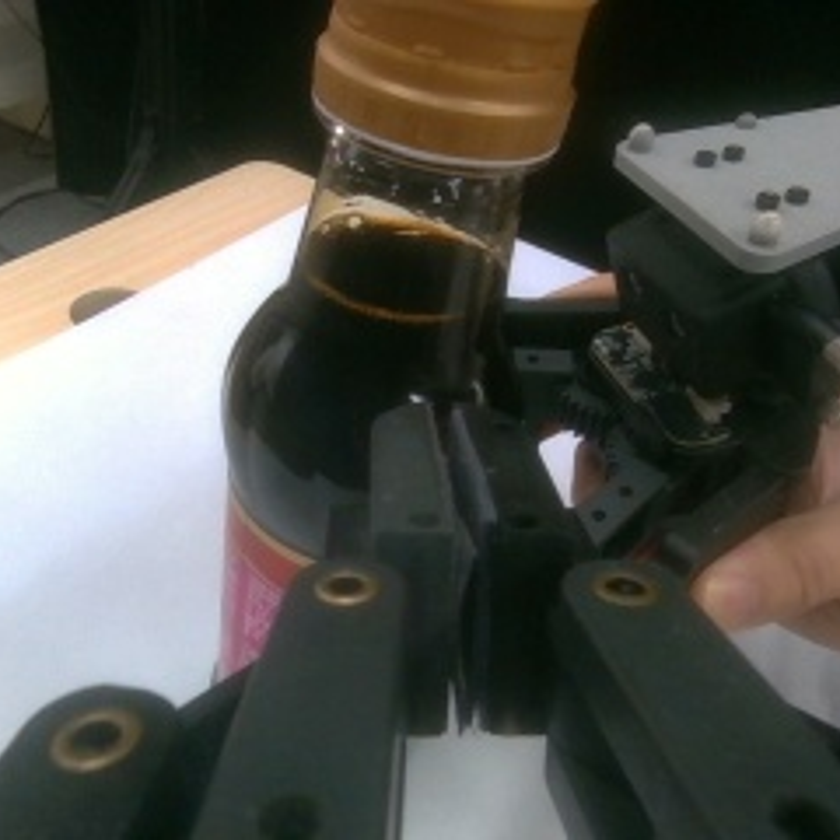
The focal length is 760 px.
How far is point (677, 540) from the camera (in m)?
0.157
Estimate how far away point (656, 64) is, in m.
0.730
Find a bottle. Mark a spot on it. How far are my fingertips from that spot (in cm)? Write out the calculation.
Where the fingertips would meet: pixel (432, 470), depth: about 11.4 cm
Bottle: pixel (442, 89), depth: about 10.4 cm
Ahead = object depth - fingertip depth = 10.4 - 11.4 = -1.0 cm
Right of the fingertips: about 0.1 cm
Down from the fingertips: about -5.3 cm
Total distance = sqrt(ahead^2 + right^2 + down^2) = sqrt((-1.0)^2 + 0.1^2 + (-5.3)^2) = 5.4 cm
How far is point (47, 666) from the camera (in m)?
0.270
